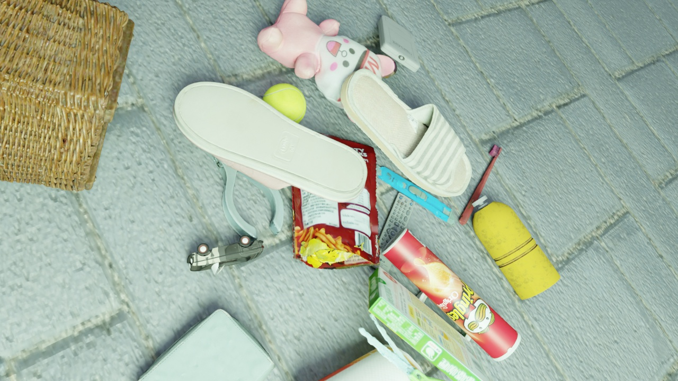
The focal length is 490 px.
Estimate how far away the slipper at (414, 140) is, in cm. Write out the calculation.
Edges: (353, 73), (466, 189)
Actual span across the view ≈ 25.1 cm
Span in pixels = √((466 - 353)² + (189 - 73)²) = 162 px
Depth = focal length · actual span / span in pixels = 490 · 25.1 / 162 = 75.9 cm
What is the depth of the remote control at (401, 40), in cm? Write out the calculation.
Edges: (381, 15), (416, 71)
Actual span across the view ≈ 11.6 cm
Span in pixels = √((416 - 381)² + (71 - 15)²) = 66 px
Depth = focal length · actual span / span in pixels = 490 · 11.6 / 66 = 86.1 cm
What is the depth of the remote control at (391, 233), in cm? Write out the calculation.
Edges: (406, 196), (379, 266)
Actual span across the view ≈ 11.2 cm
Span in pixels = √((406 - 379)² + (266 - 196)²) = 75 px
Depth = focal length · actual span / span in pixels = 490 · 11.2 / 75 = 73.2 cm
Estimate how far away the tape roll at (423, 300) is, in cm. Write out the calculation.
Edges: (418, 293), (469, 341)
Actual span across the view ≈ 10.0 cm
Span in pixels = √((469 - 418)² + (341 - 293)²) = 70 px
Depth = focal length · actual span / span in pixels = 490 · 10.0 / 70 = 70.0 cm
